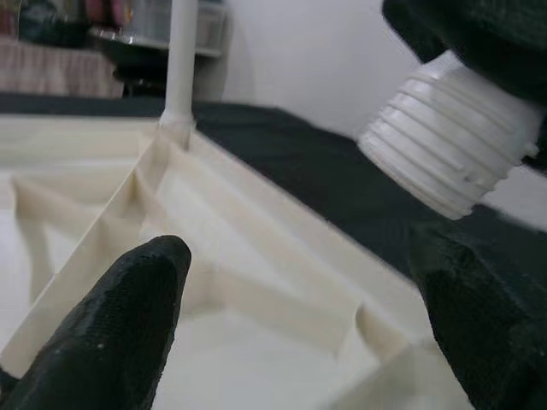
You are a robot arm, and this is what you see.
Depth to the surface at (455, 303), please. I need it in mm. 75
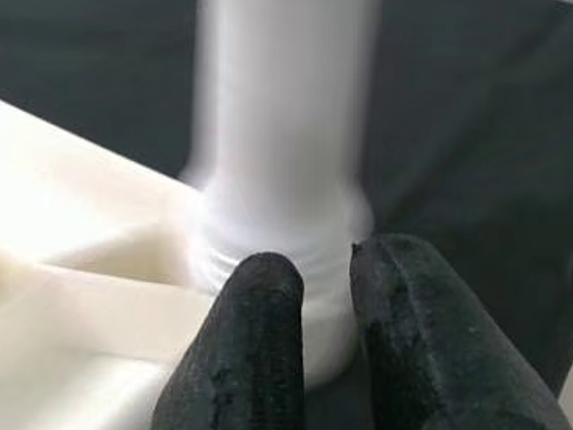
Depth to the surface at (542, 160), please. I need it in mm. 340
